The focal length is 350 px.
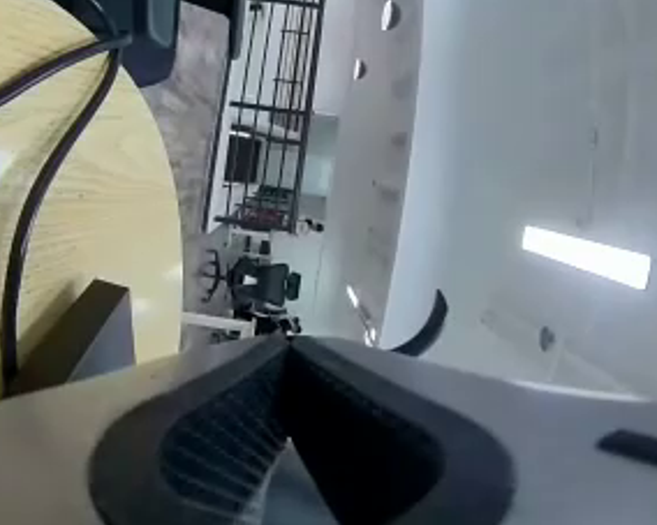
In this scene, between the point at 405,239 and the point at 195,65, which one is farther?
the point at 405,239

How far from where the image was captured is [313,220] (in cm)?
566.5

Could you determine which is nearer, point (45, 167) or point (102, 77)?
point (45, 167)

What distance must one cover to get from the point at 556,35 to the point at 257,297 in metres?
4.781

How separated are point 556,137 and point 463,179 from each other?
1160mm

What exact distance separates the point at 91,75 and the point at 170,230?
0.750ft

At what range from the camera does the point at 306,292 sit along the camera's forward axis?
601.4cm

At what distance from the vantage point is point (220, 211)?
4.110 meters

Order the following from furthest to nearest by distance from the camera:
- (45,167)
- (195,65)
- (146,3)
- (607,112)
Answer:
(607,112)
(195,65)
(146,3)
(45,167)

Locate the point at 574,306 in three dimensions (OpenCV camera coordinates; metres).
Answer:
(2.420, 0.540, 3.255)

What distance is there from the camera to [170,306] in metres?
0.412

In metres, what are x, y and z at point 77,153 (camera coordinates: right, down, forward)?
(-0.133, -0.052, 0.151)

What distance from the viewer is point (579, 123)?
3137 millimetres

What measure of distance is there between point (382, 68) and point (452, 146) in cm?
209.3

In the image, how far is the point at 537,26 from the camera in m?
3.406

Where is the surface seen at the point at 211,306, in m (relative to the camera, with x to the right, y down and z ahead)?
(-1.562, 0.639, 4.689)

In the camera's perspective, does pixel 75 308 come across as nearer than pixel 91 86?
No

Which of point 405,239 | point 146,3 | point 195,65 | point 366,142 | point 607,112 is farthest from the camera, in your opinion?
point 366,142

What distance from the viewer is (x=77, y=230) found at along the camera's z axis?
171mm

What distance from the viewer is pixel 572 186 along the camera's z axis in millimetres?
3280

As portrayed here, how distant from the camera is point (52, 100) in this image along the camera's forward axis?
11.8 cm

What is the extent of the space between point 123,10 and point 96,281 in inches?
21.76

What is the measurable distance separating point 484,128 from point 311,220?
9.653 ft
